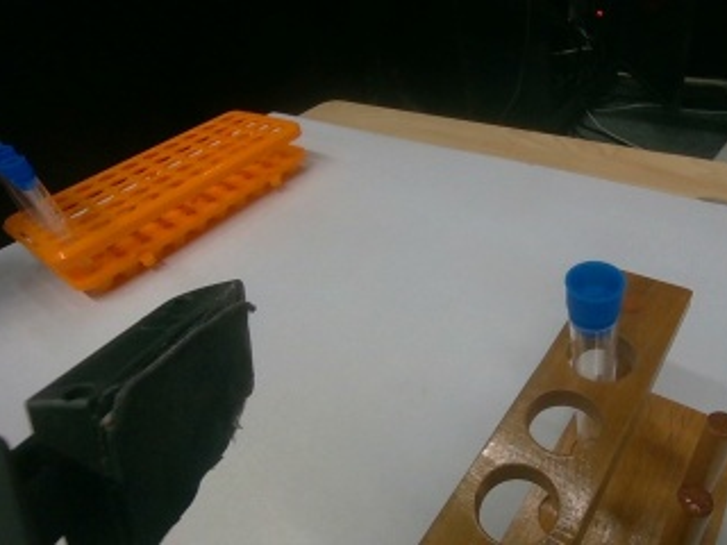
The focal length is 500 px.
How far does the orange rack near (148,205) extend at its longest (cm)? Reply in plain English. That's around 22.9 centimeters.
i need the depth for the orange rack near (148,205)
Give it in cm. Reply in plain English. 40.2 centimeters or so.
